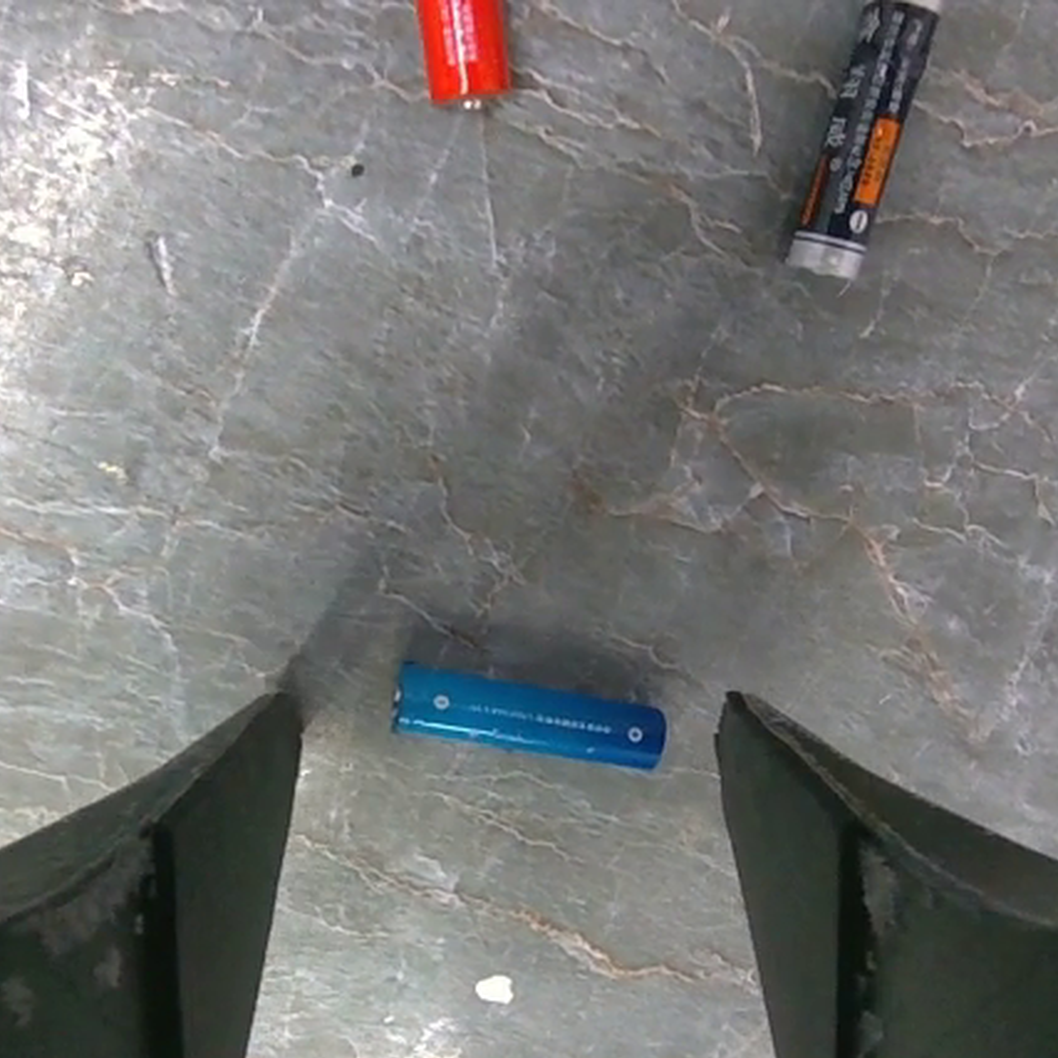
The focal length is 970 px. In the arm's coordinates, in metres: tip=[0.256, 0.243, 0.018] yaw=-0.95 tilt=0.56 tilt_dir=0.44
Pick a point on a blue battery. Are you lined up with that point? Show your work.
Blue battery: at (514, 717)
Spot straight below the gripper: (503, 714)
Gap right in the image ≈ 0.001 m
Gap up in the image ≈ 0.000 m
Image right, in the arm's axes = (cos(yaw), sin(yaw)) = (cos(-0.95), sin(-0.95)) = (0.582, -0.813)
Image up, in the arm's axes = (-sin(yaw), cos(yaw)) = (0.813, 0.582)
Move = gap right × image right + gap up × image up = 0.001 × (0.582, -0.813) + 0.000 × (0.813, 0.582) = (0.001, -0.001) m
New position = tip + move = (0.256, 0.243) + (0.001, -0.001) = (0.257, 0.242) m
Distance to move = √(0.001² + (-0.001)²) = 0.001 m
Lined up (within 0.02 m)? 0.001 < 0.02, so yes
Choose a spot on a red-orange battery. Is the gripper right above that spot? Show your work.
Red-orange battery: at (476, 50)
Spot straight below the gripper: (503, 714)
Gap right in the image ≈ -0.003 m
Gap up in the image ≈ 0.090 m
Image right, in the arm's axes = (cos(yaw), sin(yaw)) = (cos(-0.95), sin(-0.95)) = (0.582, -0.813)
Image up, in the arm's axes = (-sin(yaw), cos(yaw)) = (0.813, 0.582)
Move = gap right × image right + gap up × image up = -0.003 × (0.582, -0.813) + 0.090 × (0.813, 0.582) = (0.071, 0.055) m
New position = tip + move = (0.256, 0.243) + (0.071, 0.055) = (0.327, 0.298) m
Distance to move = √(0.071² + 0.055²) = 0.090 m
Lined up (within 0.02 m)? 0.090 ≥ 0.02, so no
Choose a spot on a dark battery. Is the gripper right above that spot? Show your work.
Dark battery: at (878, 87)
Spot straight below the gripper: (503, 714)
Gap right in the image ≈ 0.048 m
Gap up in the image ≈ 0.088 m
Image right, in the arm's axes = (cos(yaw), sin(yaw)) = (cos(-0.95), sin(-0.95)) = (0.582, -0.813)
Image up, in the arm's axes = (-sin(yaw), cos(yaw)) = (0.813, 0.582)
Move = gap right × image right + gap up × image up = 0.048 × (0.582, -0.813) + 0.088 × (0.813, 0.582) = (0.099, 0.012) m
New position = tip + move = (0.256, 0.243) + (0.099, 0.012) = (0.355, 0.255) m
Distance to move = √(0.099² + 0.012²) = 0.100 m
Lined up (within 0.02 m)? 0.100 ≥ 0.02, so no
